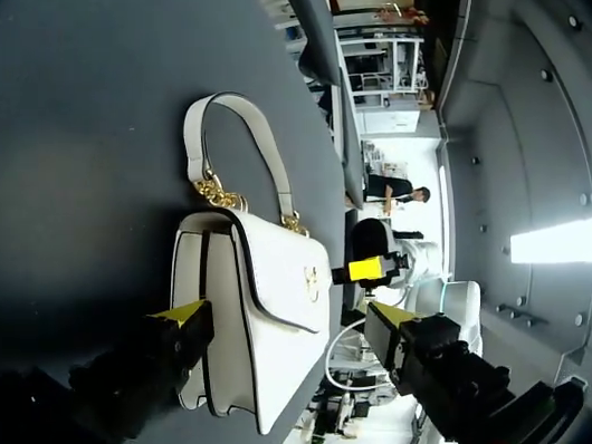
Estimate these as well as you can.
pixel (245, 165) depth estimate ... 21.1 cm
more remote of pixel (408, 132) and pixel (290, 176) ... pixel (408, 132)
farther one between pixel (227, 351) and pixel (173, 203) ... pixel (173, 203)
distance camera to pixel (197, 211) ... 12.1 cm
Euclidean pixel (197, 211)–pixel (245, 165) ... 10.2 cm
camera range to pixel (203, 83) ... 14.7 cm
